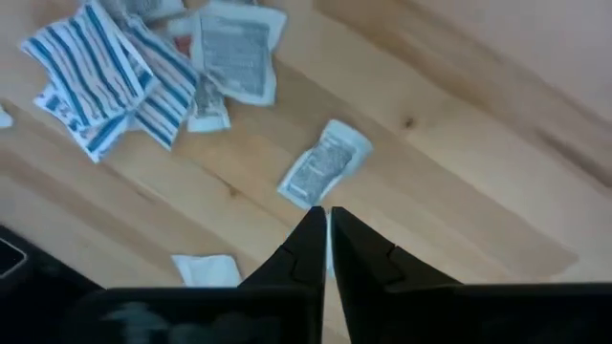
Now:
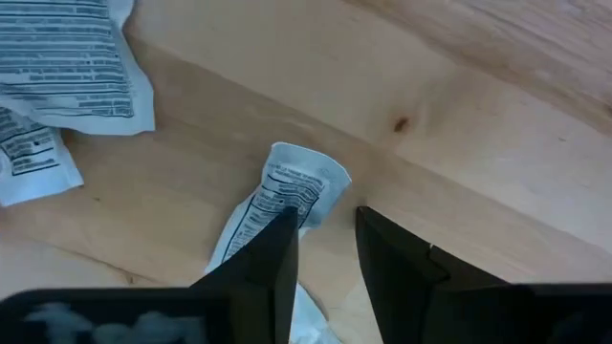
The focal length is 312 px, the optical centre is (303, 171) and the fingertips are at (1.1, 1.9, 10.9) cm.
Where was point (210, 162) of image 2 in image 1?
[294, 126]
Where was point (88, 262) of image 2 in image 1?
[212, 178]
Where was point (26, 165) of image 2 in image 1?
[202, 113]
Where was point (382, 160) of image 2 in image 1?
[394, 141]
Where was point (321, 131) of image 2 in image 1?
[361, 118]
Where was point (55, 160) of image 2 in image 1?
[218, 112]
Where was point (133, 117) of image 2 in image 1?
[263, 96]
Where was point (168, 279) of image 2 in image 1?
[254, 196]
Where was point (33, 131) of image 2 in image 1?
[213, 95]
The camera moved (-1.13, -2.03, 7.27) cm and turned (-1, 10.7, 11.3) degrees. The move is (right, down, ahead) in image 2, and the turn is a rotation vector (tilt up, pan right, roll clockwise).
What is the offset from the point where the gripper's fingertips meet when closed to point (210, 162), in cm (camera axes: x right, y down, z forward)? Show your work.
In image 1: (294, 126)
Lens distortion: small
With the camera's turn undone = (294, 126) rotated by (1, -10.7, -11.3) degrees = (225, 128)
Parallax in y = 128 - 162 = -34 px
Pixels from centre = 128 - 171 = -43 px
Depth = (focal length · move down - pixels from centre · move ahead) / parallax = (312 · (-2.03) - (-43) · 7.27) / (-34) = (-633.36 - (-312.61)) / (-34) = -320.75 / (-34) = 9.4 cm
Right of the camera = (x - centre x) · depth / focal length = (210 - 303) · 9.4 / 312 = -2.8 cm
Down from the camera = (y - centre y) · depth / focal length = (162 - 171) · 9.4 / 312 = -0.3 cm
Offset = (right, down, depth) - fingertips = (-2.8, -0.3, 9.4) - (1.1, 1.9, 10.9) = (-3.9, -2.2, -1.5) cm
Would closing now pinch that exact spot? no
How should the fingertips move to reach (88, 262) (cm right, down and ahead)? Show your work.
In image 1: (212, 178)
Lens distortion: small
With the camera's turn undone = (212, 178) rotated by (1, -10.7, -11.3) degrees = (148, 198)
Parallax in y = 198 - 262 = -64 px
Pixels from centre = 198 - 171 = 27 px
Depth = (focal length · move down - pixels from centre · move ahead) / parallax = (312 · (-2.03) - 27 · 7.27) / (-64) = (-633.36 - 196.29) / (-64) = -829.65 / (-64) = 13.0 cm
Right of the camera ≈ -9.1 cm
Down from the camera ≈ 3.9 cm
Offset = (right, down, depth) - fingertips = (-9.1, 3.9, 13.0) - (1.1, 1.9, 10.9) = (-10.2, 2.0, 2.1) cm
Would closing now pinch that exact spot? no
